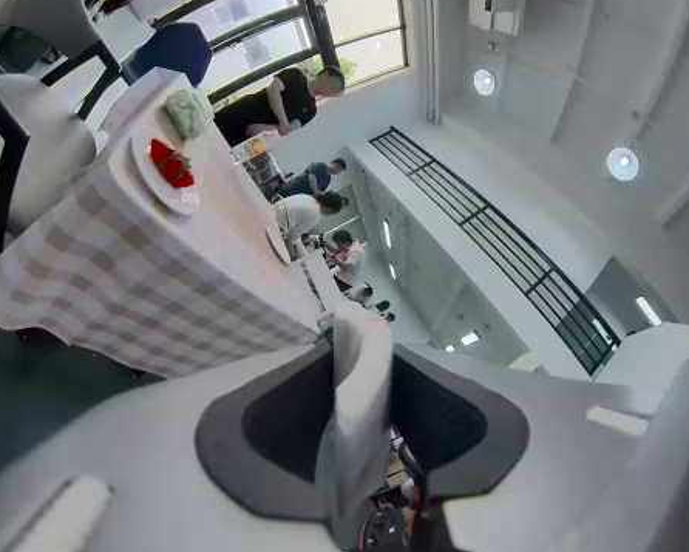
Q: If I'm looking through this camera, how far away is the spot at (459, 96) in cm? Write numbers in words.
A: four hundred thirteen centimetres
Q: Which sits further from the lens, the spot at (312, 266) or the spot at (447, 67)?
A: the spot at (447, 67)
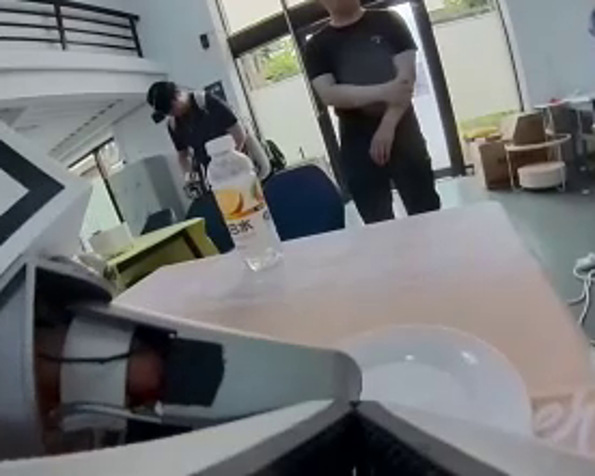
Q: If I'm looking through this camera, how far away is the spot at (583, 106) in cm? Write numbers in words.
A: two hundred centimetres
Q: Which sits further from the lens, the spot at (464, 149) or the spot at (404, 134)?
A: the spot at (464, 149)
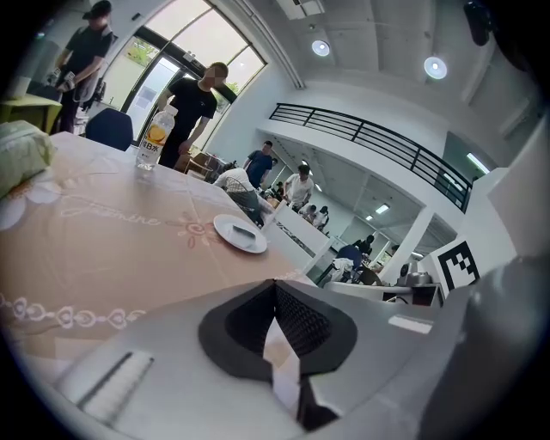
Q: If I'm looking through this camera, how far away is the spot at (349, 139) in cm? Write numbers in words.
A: two hundred sixty-six centimetres
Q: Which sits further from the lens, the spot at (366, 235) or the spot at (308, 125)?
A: the spot at (366, 235)
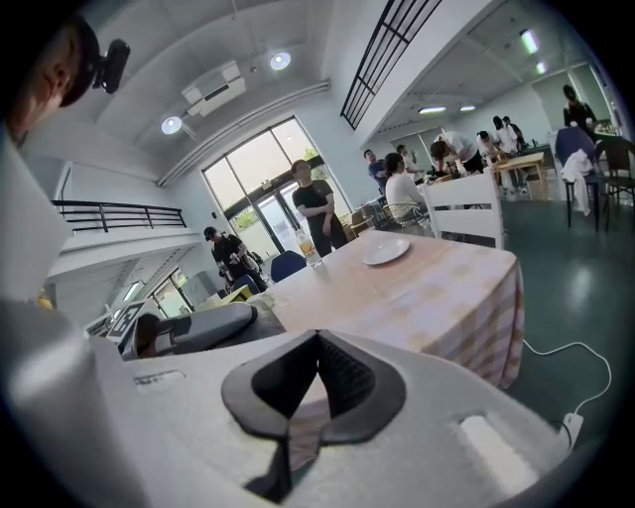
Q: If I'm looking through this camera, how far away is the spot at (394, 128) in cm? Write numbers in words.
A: three hundred sixty-nine centimetres
